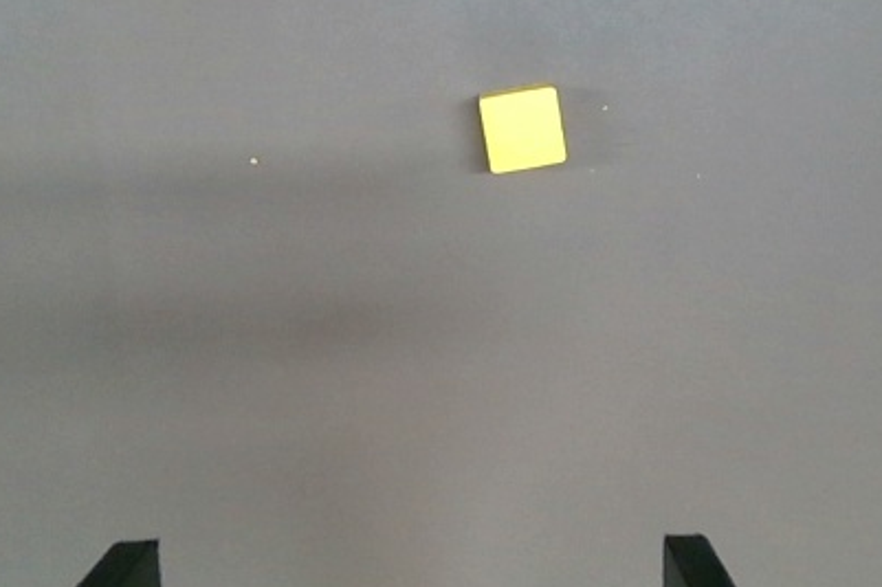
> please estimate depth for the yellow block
About 55 cm.
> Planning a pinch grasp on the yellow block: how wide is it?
About 5 cm.
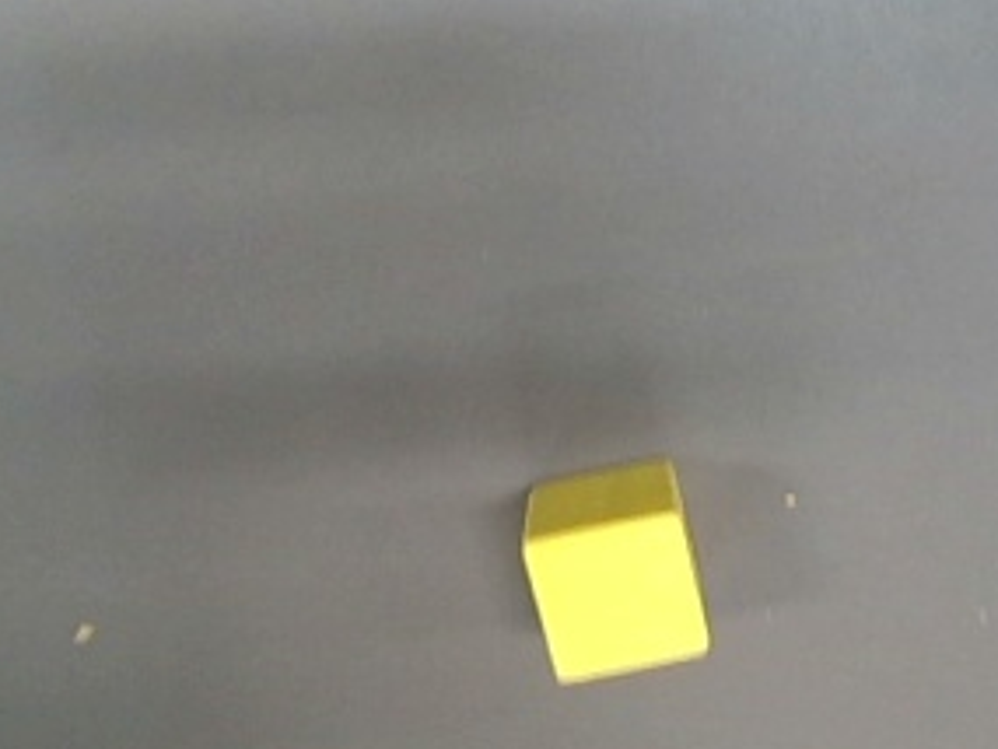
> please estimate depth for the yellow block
About 42 cm.
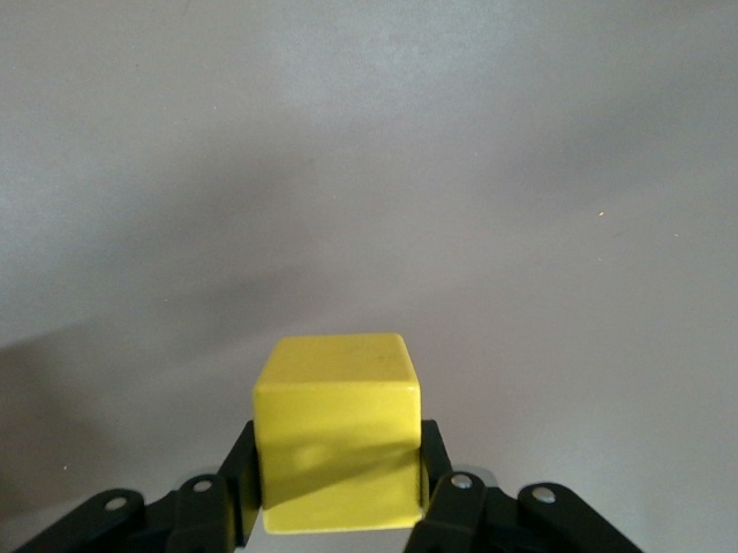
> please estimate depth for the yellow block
About 13 cm.
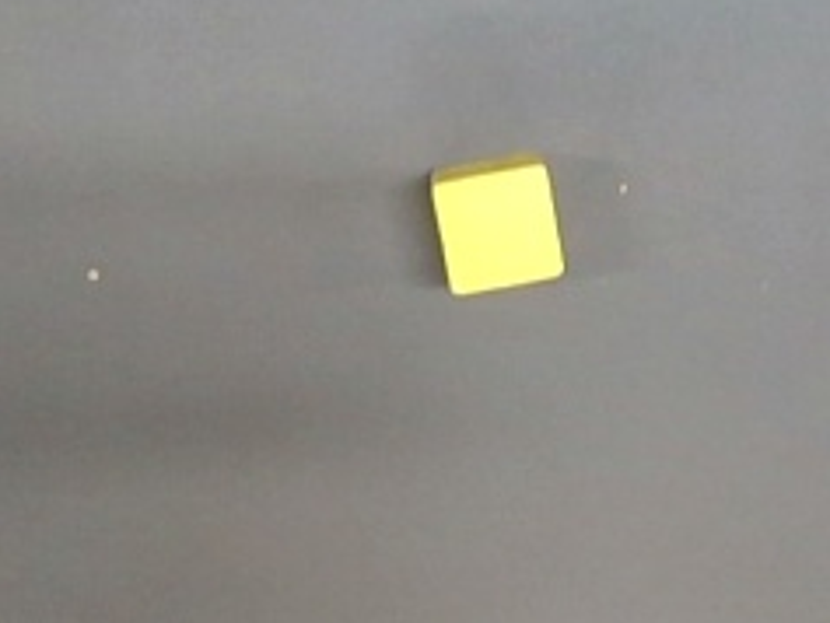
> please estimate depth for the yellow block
About 58 cm.
